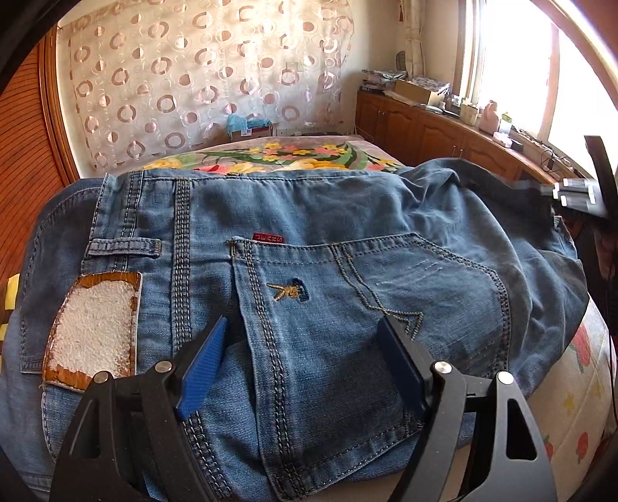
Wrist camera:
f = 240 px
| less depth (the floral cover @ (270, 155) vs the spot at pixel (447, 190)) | the spot at pixel (447, 190) |
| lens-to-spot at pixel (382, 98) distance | 1398 mm |
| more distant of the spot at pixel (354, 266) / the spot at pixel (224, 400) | the spot at pixel (354, 266) |
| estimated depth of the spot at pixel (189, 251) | 124 mm |
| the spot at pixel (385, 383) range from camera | 92 mm |
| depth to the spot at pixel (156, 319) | 94 mm |
